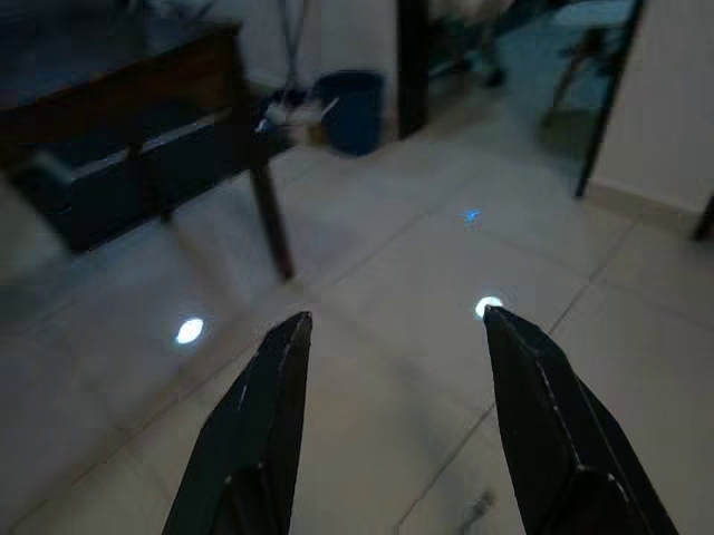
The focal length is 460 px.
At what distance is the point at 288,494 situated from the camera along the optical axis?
0.085 meters

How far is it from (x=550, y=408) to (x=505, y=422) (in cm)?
2.2

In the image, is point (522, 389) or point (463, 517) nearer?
point (522, 389)

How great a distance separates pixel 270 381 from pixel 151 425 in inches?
39.18

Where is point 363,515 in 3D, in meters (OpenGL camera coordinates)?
(-0.009, -0.438, -0.823)

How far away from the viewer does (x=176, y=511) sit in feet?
0.207

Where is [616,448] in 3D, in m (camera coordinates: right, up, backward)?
(0.038, -0.027, -0.071)

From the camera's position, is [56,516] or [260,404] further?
[56,516]

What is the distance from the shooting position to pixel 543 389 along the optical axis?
3.14 inches

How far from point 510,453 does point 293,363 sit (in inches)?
1.86

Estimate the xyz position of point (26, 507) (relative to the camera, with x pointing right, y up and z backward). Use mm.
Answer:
(-625, -434, -843)

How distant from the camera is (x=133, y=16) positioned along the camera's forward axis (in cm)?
95.0

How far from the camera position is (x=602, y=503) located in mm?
68

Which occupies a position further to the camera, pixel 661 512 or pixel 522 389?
pixel 522 389

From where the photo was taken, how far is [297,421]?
3.71 inches

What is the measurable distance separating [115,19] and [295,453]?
113.8 cm

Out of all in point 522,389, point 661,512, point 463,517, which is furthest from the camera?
point 463,517

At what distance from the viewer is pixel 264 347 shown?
0.094 metres

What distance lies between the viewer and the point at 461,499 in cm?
83.5

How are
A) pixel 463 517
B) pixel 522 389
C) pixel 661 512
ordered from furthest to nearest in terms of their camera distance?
pixel 463 517 → pixel 522 389 → pixel 661 512

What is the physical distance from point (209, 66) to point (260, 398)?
91.3 centimetres

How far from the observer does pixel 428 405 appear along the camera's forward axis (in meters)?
0.967
